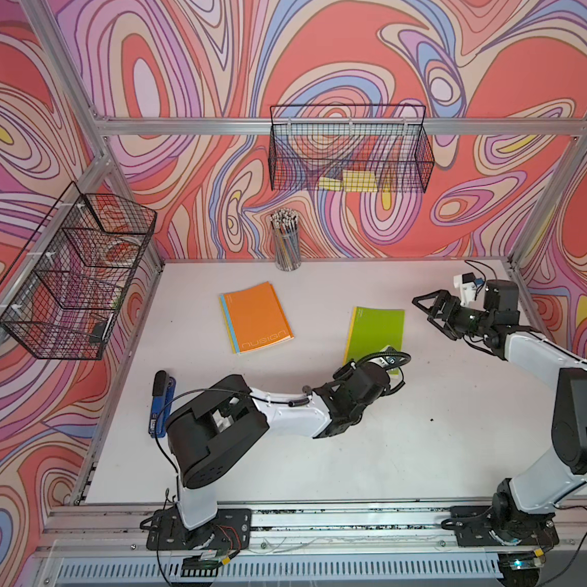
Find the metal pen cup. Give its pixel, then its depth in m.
(287, 232), 1.090 m
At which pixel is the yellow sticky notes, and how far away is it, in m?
(361, 182), 0.841 m
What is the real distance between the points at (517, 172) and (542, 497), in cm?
81.3
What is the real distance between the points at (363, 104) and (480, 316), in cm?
56.9
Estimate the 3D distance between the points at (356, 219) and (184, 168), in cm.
51.2
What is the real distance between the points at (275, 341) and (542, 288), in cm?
82.2
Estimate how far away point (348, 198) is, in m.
1.099
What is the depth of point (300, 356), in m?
0.992
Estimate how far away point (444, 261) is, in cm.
125.9
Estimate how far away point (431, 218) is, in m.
1.159
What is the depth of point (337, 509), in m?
0.781
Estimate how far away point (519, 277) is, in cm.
124.7
